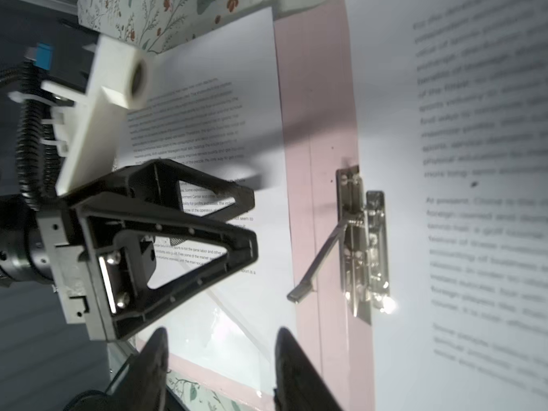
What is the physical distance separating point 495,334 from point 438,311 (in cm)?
2.2

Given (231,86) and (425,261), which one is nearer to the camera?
(425,261)

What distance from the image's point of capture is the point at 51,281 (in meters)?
0.15

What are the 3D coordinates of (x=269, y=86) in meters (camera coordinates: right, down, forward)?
(-0.005, -0.093, 0.223)

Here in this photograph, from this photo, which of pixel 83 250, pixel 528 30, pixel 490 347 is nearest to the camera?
pixel 83 250

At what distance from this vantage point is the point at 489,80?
14.5cm

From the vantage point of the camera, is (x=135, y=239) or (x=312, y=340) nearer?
(x=135, y=239)

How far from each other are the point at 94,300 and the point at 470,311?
18.8 centimetres

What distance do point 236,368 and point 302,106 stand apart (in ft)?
0.85

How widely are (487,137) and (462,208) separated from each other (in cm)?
3.3

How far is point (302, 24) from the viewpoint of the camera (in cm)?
19.8

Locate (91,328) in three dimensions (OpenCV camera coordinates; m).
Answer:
(-0.089, 0.056, 0.122)

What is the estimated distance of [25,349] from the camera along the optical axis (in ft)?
1.74

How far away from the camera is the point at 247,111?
24.2 centimetres

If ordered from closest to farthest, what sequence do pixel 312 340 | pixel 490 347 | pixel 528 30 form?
1. pixel 528 30
2. pixel 490 347
3. pixel 312 340

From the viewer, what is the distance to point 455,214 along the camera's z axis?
160 mm

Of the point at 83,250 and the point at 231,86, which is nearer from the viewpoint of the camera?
the point at 83,250

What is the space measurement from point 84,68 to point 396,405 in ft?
0.85

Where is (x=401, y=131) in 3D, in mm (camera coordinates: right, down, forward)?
(71, -41, 169)

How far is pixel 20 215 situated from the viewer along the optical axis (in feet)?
0.46

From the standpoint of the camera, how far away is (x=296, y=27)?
0.660 feet

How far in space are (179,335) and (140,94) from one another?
1.138 ft

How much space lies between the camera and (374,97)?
17.5 cm
